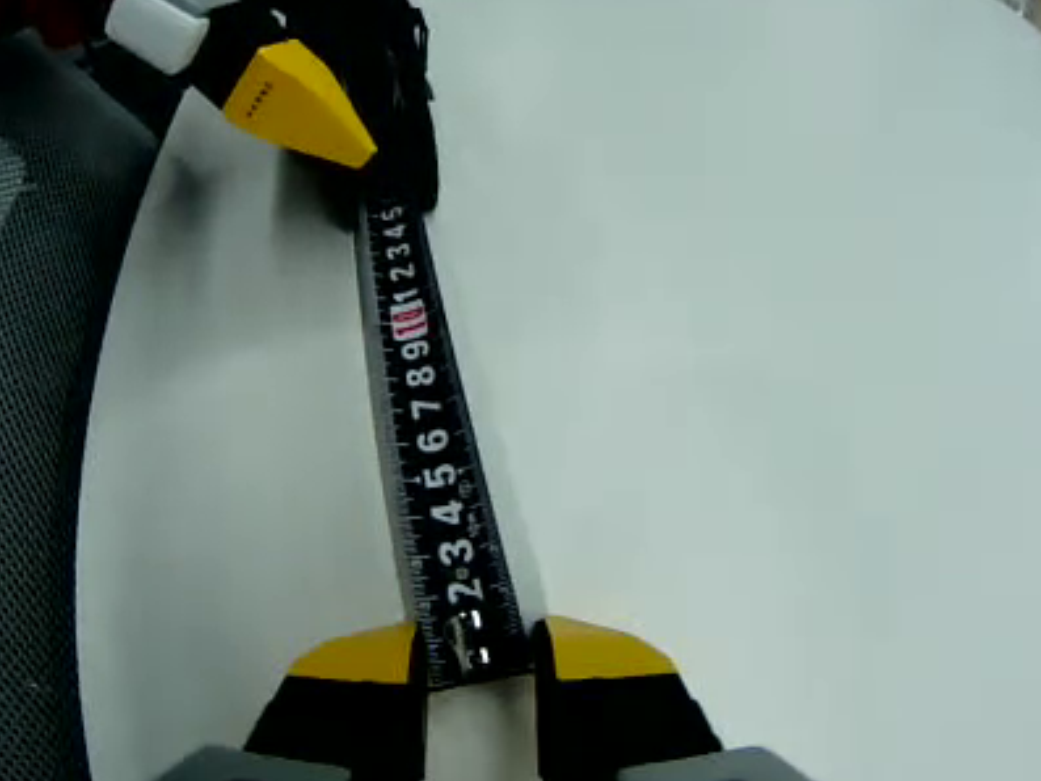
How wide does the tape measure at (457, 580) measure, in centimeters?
That'd be about 2.4 centimeters.

